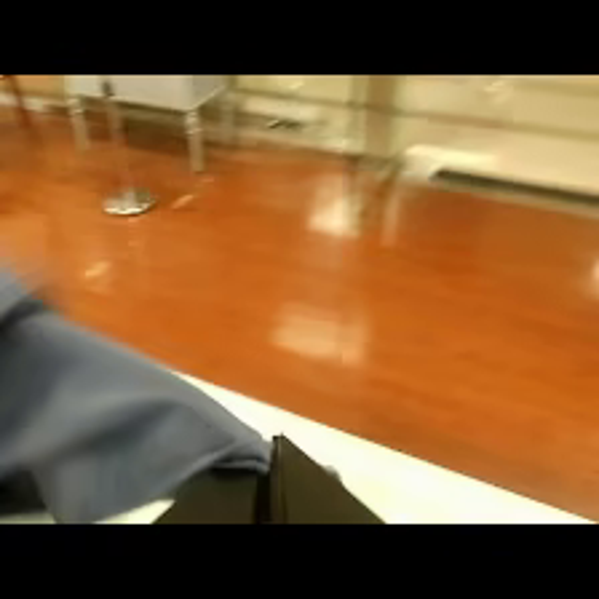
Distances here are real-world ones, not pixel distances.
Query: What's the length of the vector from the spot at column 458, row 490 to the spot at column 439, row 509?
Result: Approx. 4.3 centimetres
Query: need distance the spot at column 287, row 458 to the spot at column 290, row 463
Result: Approx. 0.4 centimetres
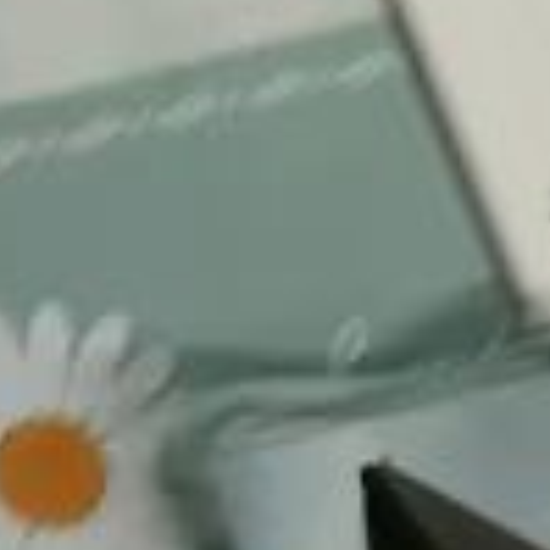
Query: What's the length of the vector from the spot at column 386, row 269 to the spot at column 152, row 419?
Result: Approx. 10.6 centimetres
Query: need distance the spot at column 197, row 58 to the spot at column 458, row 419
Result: Approx. 16.5 centimetres
